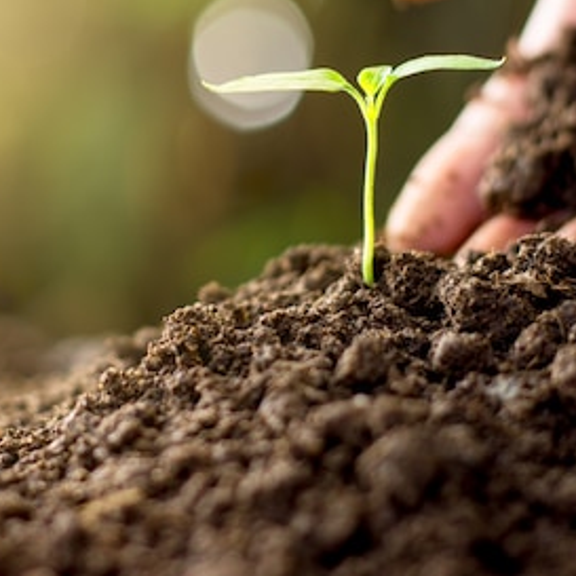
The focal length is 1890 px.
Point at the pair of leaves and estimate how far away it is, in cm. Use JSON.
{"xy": [366, 104], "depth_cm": 33.7}
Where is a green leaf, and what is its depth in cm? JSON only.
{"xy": [285, 83], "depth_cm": 32.3}
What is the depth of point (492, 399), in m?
0.310
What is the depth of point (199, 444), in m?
0.305
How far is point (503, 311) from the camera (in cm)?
32.6
